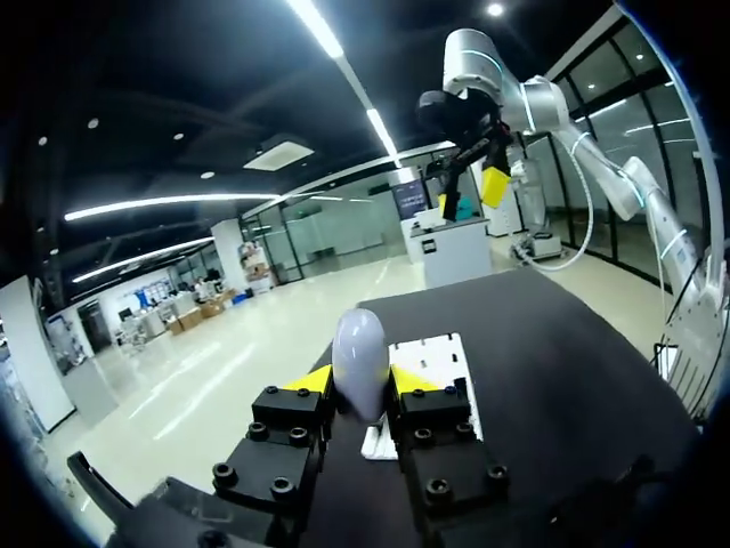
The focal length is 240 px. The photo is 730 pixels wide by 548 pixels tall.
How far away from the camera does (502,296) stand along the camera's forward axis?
601 mm

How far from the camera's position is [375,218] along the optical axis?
5.010 meters

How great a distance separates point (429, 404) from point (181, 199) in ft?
15.153

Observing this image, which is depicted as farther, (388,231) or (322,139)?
(388,231)

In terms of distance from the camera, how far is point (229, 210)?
504.0cm

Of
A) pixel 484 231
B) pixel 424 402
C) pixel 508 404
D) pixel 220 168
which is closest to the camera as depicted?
pixel 424 402

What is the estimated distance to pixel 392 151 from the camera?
4.065 meters

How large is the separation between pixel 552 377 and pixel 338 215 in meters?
5.221

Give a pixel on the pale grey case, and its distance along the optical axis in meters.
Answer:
[359, 357], 0.095 meters

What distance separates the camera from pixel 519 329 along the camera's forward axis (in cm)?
42.4

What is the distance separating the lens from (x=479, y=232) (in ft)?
7.661

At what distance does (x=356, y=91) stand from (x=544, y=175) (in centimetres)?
286.3

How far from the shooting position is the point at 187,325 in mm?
4265

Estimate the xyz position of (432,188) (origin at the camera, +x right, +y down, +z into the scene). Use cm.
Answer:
(122.6, -169.4, 424.1)

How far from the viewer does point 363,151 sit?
428.2cm

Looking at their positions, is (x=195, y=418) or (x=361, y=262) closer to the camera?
(x=195, y=418)

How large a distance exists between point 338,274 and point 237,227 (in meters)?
3.050

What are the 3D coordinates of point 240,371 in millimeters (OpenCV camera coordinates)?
(-1354, 987, 2144)
